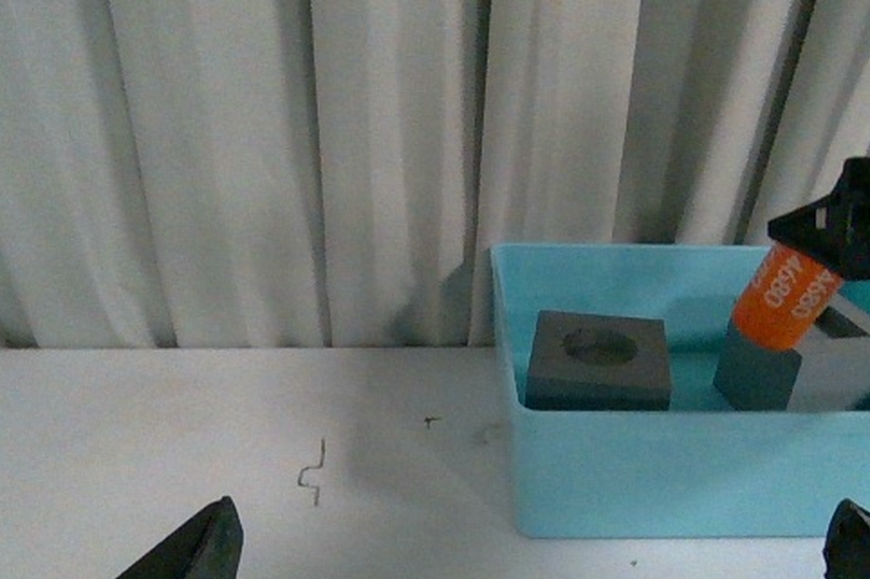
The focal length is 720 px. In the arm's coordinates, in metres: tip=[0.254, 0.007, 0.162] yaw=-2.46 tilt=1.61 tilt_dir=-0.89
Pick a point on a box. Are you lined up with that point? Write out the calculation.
Box: at (742, 455)
Where the gripper would land, going straight down: below the image
Offset right in the image ≈ 0.161 m
Offset up in the image ≈ 0.249 m
Image right, in the arm's axes = (cos(yaw), sin(yaw)) = (cos(-2.46), sin(-2.46)) = (-0.777, -0.630)
Image up, in the arm's axes = (-sin(yaw), cos(yaw)) = (0.630, -0.777)
Move = offset right × image right + offset up × image up = 0.161 × (-0.777, -0.630) + 0.249 × (0.630, -0.777) = (0.032, -0.295) m
Target = tip + move = (0.254, 0.007) + (0.032, -0.295) = (0.286, -0.288) m
Length of the move = √(0.032² + (-0.295)²) = 0.297 m
Lined up (within 0.02 m)? 0.297 ≥ 0.02, so no
